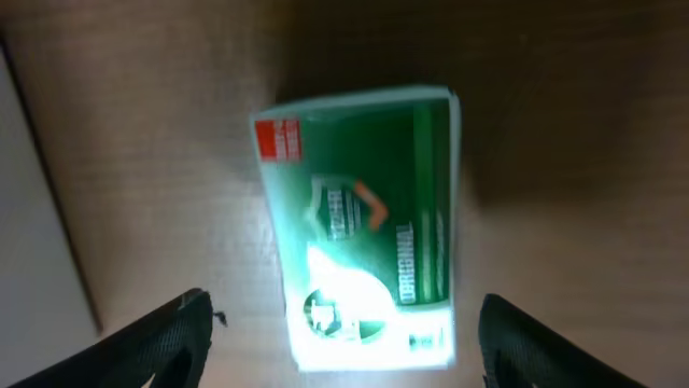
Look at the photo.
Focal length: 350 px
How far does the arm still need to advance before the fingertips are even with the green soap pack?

1.3 centimetres

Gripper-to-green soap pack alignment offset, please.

0.4 centimetres to the right, then 4.4 centimetres up

